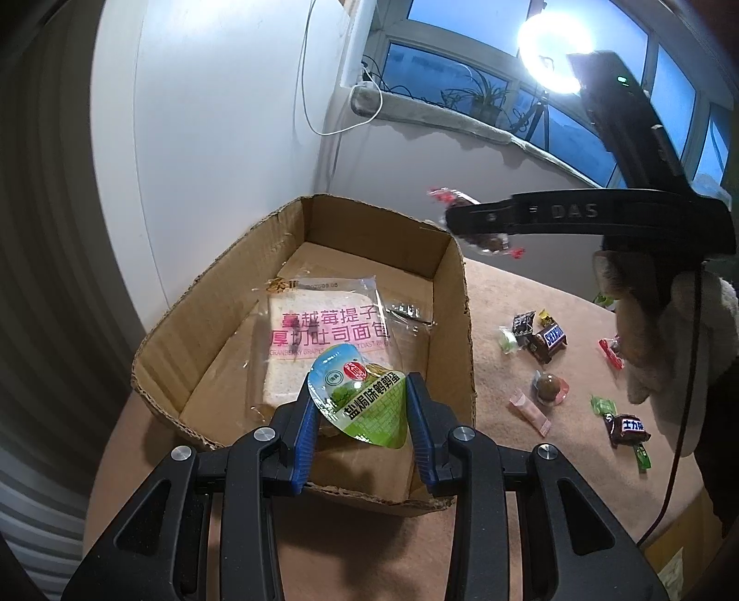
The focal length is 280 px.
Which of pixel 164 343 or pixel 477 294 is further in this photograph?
pixel 477 294

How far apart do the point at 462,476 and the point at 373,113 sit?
0.733m

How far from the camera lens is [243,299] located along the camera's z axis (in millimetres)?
214

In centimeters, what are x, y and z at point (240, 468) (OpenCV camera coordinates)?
(-3.3, 4.2, 6.2)

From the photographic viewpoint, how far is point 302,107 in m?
0.397

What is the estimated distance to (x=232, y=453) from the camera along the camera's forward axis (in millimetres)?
67

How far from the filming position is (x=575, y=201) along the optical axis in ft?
0.288

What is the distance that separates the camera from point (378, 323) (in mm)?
186

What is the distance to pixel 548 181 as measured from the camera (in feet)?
2.077

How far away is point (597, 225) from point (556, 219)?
0.063ft

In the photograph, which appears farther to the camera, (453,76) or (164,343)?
(453,76)

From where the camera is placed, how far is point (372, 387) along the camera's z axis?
0.355 ft

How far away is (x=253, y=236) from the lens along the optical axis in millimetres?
213

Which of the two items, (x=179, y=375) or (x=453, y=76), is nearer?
(x=179, y=375)

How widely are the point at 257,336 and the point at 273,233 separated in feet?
0.320

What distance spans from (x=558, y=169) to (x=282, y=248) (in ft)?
2.595

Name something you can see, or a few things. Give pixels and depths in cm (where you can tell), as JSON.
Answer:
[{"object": "open cardboard box", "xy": [467, 333], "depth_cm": 17.4}, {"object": "wrapped toast slice", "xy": [324, 338], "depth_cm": 17.7}, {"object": "green quail-egg pouch", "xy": [358, 400], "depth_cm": 10.4}, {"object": "round chocolate", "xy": [548, 386], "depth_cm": 22.2}, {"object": "pink sachet", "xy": [529, 412], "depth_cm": 20.8}, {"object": "ring light", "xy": [554, 56]}]

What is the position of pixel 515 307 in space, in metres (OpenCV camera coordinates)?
(0.190, 0.000, 0.323)
